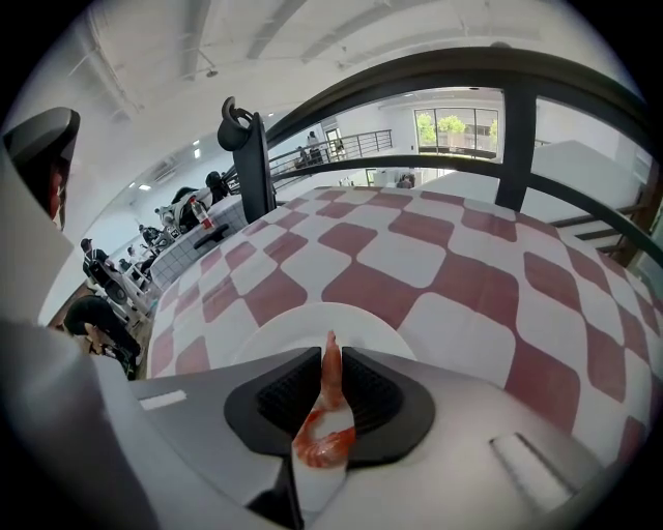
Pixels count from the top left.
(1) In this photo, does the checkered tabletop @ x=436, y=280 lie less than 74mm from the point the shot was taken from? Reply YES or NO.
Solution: NO.
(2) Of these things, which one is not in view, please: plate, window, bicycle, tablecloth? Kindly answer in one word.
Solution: Bicycle
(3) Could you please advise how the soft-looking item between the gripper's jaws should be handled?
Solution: Gently, without squeezing hard
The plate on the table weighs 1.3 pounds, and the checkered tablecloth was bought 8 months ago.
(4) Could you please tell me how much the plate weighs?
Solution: The plate weighs 1.3 pounds.
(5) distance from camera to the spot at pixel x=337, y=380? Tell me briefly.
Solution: The camera is 95mm from the spot at pixel x=337, y=380.
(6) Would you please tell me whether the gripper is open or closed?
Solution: Partly open, around an item
